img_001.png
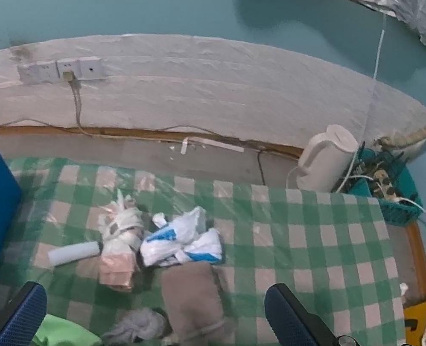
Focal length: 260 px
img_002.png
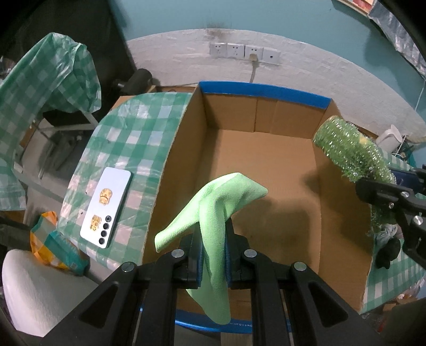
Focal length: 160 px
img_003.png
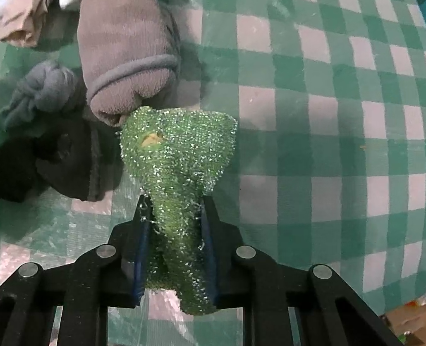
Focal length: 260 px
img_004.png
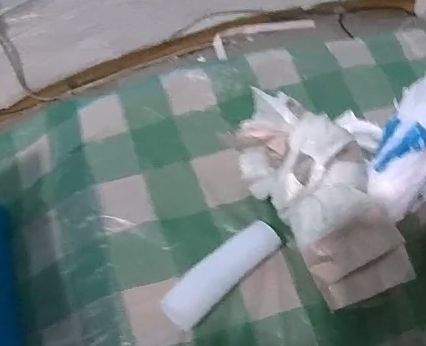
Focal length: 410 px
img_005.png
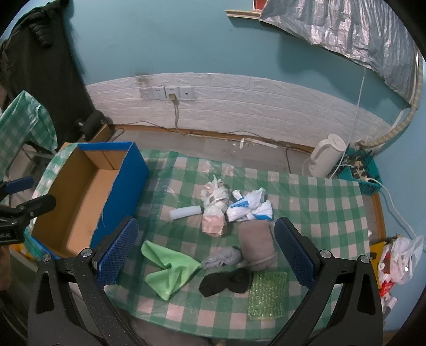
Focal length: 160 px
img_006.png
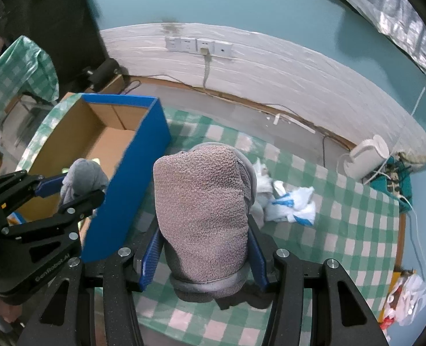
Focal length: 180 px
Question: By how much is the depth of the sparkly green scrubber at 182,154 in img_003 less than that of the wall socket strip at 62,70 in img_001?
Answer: 0.638 m

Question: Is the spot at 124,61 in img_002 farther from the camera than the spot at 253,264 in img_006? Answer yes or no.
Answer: yes

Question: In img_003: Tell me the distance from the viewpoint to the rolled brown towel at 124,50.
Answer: 0.121 m

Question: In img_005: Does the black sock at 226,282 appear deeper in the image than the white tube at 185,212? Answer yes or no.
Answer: no

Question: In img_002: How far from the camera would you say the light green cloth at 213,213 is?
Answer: 0.097 m

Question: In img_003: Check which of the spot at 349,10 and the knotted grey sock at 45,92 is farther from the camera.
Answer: the spot at 349,10

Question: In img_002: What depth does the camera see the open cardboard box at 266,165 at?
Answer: 0.276 m

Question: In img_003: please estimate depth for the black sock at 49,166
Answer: 0.138 m

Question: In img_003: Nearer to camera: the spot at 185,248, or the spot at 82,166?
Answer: the spot at 185,248

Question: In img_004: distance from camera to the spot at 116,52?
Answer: 0.836 m

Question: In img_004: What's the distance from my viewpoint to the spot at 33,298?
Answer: 0.216 m

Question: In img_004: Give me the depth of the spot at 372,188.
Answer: 0.202 m

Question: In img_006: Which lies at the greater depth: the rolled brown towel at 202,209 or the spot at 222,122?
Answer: the spot at 222,122

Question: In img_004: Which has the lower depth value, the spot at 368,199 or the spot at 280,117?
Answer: the spot at 368,199

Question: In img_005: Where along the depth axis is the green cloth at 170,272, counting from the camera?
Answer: 0.253 m

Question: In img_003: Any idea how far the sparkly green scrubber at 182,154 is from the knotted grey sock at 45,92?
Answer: 0.103 m

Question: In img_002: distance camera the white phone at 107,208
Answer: 0.261 m

